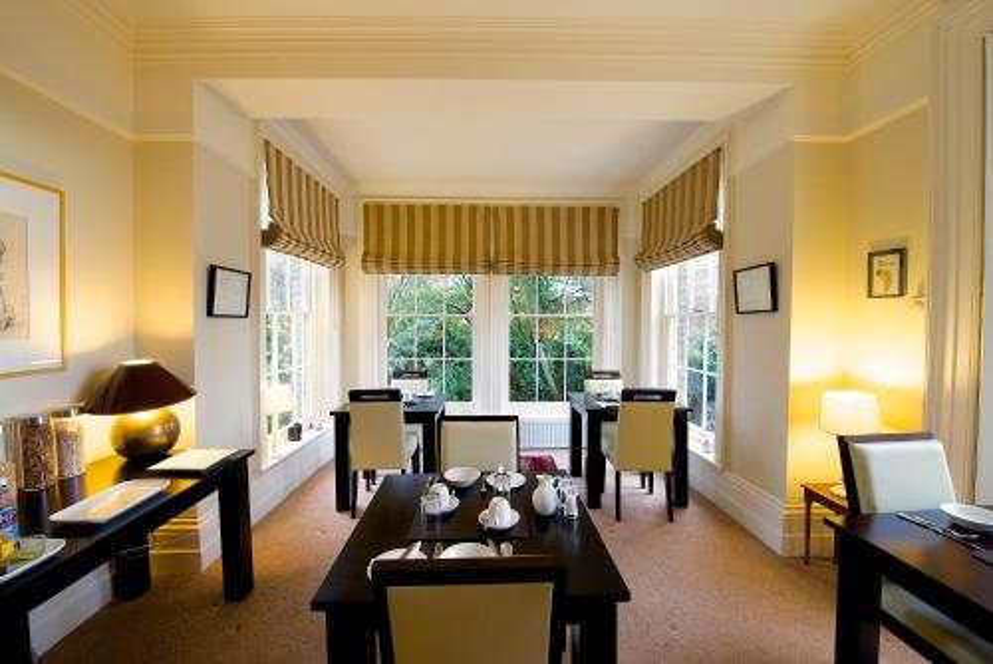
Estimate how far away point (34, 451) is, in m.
1.74
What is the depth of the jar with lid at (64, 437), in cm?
188.1
